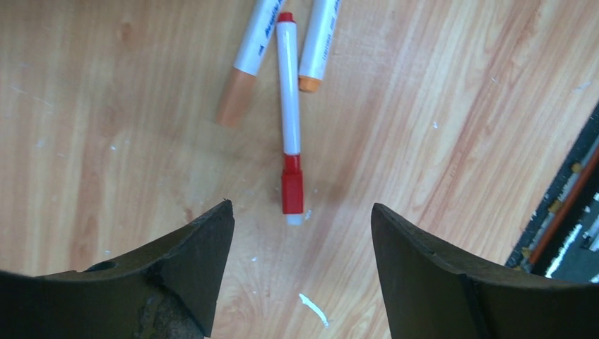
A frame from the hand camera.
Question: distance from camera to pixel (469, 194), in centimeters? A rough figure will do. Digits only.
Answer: 19

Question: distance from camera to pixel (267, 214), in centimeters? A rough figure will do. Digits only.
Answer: 19

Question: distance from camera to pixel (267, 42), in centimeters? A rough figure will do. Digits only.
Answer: 16

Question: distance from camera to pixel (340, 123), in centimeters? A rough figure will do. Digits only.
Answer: 17

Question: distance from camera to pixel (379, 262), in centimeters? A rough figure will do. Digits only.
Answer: 13

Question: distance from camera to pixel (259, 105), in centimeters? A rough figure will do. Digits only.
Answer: 17

